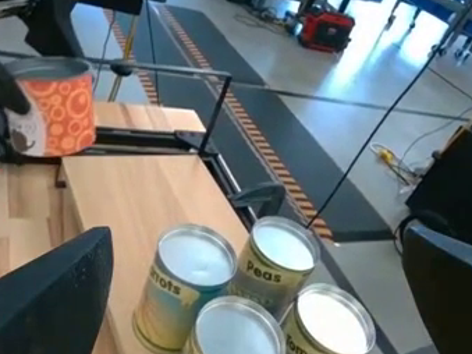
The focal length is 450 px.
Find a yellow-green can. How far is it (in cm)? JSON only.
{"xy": [279, 255], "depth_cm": 40.6}
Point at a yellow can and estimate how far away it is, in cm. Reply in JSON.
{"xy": [329, 324], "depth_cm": 35.9}
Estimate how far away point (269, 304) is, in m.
0.422
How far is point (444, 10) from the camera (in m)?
4.775
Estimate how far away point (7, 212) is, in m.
0.526
